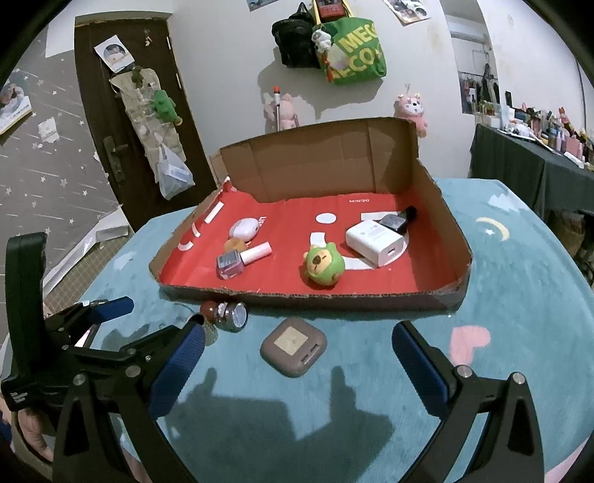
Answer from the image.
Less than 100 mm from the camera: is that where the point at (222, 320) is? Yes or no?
no
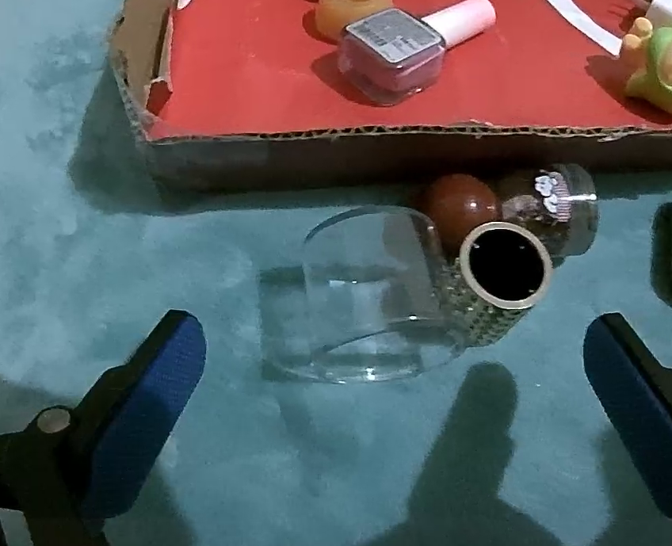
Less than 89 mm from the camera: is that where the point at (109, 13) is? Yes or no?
no
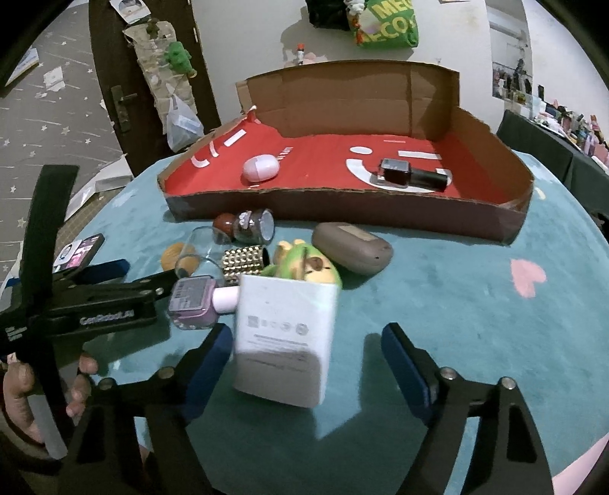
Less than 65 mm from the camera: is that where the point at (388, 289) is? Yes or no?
no
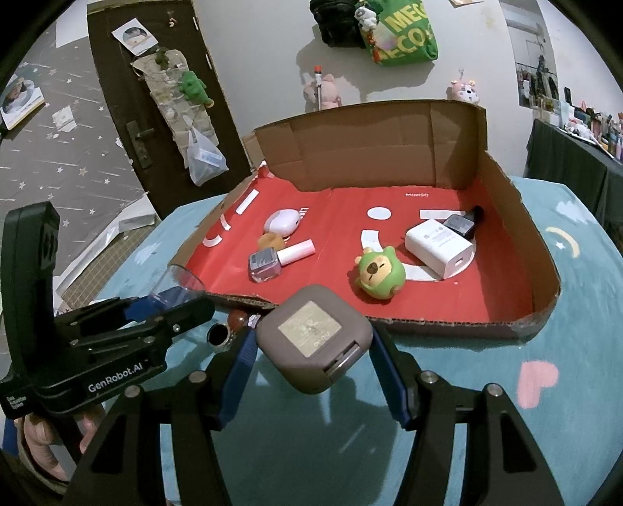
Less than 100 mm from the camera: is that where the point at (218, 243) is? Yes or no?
no
